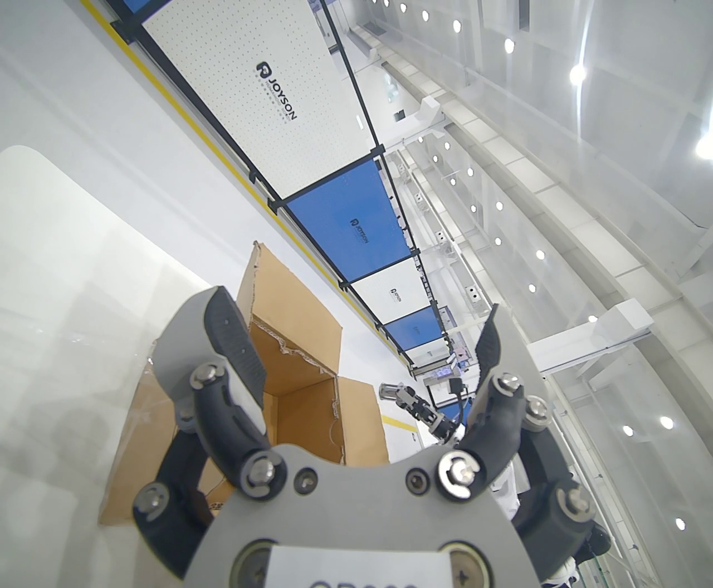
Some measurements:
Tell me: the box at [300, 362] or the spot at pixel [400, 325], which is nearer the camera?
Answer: box at [300, 362]
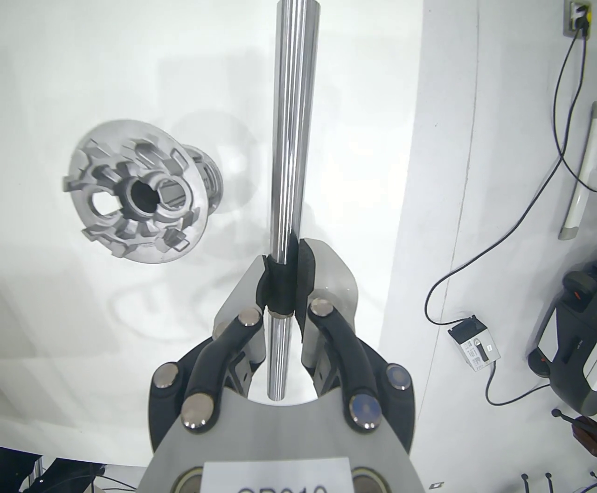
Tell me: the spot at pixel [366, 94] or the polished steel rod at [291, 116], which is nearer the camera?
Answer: polished steel rod at [291, 116]
